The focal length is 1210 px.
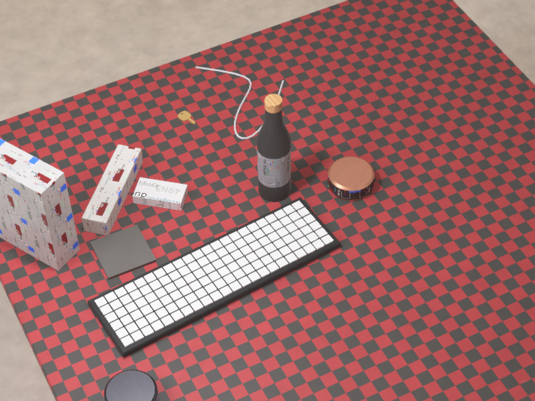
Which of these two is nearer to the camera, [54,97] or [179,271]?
[179,271]

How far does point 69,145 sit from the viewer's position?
2316mm

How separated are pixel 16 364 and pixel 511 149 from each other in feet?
4.463

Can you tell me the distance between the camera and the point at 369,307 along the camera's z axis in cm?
205.6

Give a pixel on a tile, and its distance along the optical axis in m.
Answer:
(123, 251), 2.134 m

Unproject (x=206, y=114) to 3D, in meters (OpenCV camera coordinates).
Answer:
(-0.119, -0.168, 2.366)

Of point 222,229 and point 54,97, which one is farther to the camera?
point 54,97

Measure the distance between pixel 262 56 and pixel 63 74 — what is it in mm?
1316

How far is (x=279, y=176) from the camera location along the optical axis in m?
2.165

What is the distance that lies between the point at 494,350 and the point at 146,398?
57.6 cm

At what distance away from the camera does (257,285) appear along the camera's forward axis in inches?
81.62

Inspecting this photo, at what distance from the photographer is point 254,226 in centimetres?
215.4

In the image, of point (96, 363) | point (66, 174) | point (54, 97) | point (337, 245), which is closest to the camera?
point (96, 363)

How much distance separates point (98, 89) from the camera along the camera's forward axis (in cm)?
241.7

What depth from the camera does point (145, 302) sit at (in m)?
2.048

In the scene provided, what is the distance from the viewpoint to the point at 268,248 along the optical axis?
2121mm

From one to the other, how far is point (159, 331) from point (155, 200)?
0.941 feet

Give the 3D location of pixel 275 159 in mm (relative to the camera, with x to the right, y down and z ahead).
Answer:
(14, -71, 2129)
